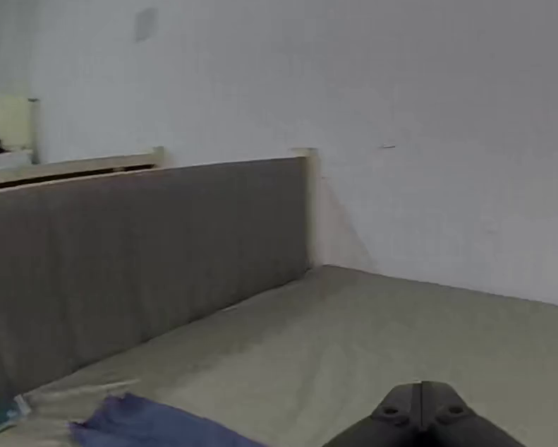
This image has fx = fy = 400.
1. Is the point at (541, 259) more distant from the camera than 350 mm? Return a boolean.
True
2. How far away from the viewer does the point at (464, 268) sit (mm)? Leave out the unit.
1026
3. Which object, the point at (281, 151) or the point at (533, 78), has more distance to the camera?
point at (281, 151)
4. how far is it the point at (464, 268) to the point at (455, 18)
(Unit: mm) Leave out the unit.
705
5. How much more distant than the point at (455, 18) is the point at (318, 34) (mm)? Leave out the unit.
298
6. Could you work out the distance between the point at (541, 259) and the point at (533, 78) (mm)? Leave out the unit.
479
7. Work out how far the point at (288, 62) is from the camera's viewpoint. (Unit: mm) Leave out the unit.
1307
